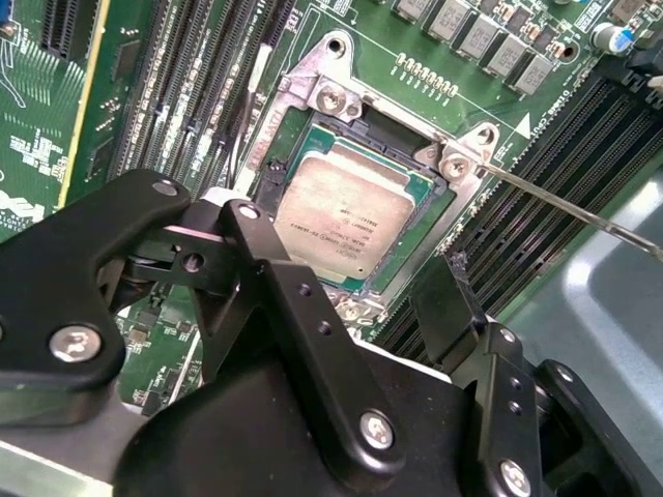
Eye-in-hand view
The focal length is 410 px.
If I'm looking through this camera, how far away is the cpu near (347, 212)? Measure in centimeters.
Answer: About 13.9 cm.
Find the distance between point (29, 275) and the camera. Measure in centimeters.
Answer: About 6.4 cm.
Guess how far point (530, 63) is from the lens. Measure in centimeters.
Answer: About 11.6 cm.
